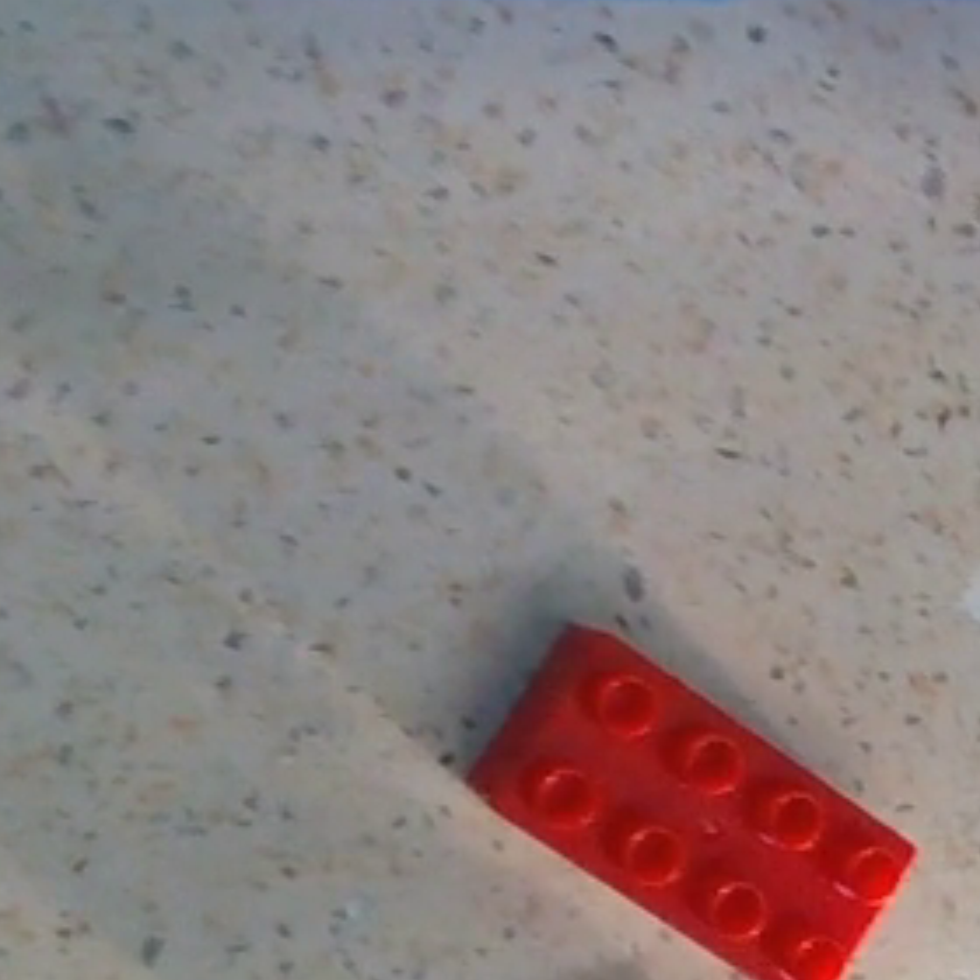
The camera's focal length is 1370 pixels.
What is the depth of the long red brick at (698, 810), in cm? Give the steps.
Actual size ≈ 3.1 cm
Edges: (638, 902), (751, 730)
Apparent size = √((751 − 638)² + (902 − 730)²) = 206 px
Depth = focal length × actual size ÷ apparent size = 1370 × 3.1 ÷ 206 = 20.6 cm
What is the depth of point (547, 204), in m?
0.216
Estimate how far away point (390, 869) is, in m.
0.216
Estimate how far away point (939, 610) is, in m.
0.233
